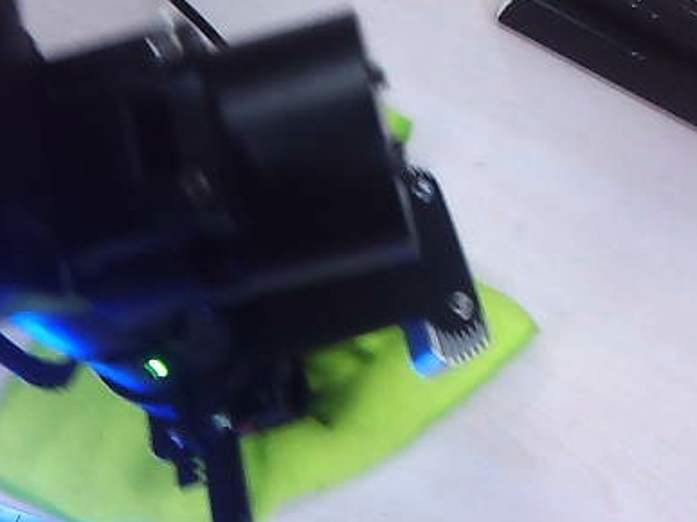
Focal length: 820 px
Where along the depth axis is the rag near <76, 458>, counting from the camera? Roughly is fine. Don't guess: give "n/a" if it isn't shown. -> 14 inches
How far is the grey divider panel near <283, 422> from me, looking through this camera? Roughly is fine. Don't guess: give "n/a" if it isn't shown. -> n/a
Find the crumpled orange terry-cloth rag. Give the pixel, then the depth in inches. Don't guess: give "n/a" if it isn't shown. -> n/a
